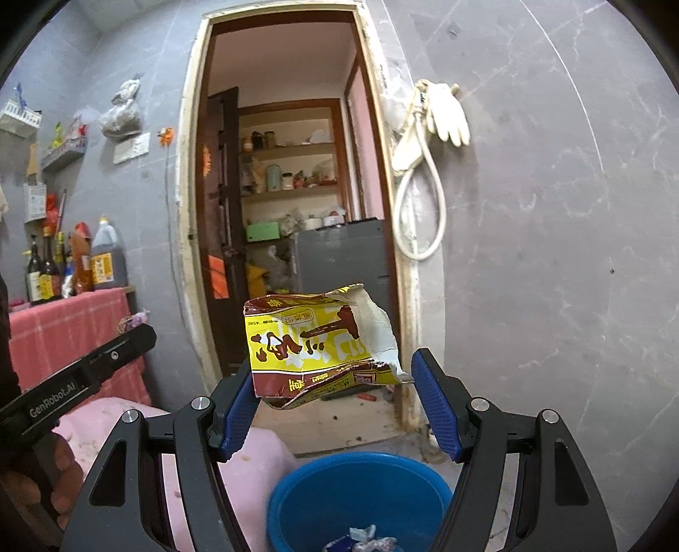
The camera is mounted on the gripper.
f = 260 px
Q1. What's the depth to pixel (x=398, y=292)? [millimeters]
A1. 893

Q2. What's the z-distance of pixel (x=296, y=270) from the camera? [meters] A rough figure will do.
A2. 1.21

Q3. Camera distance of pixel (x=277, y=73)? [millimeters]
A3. 1571

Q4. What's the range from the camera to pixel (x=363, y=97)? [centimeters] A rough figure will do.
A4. 142

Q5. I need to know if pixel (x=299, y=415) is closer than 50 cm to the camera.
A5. No.

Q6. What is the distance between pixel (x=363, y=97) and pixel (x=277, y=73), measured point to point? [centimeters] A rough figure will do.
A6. 81

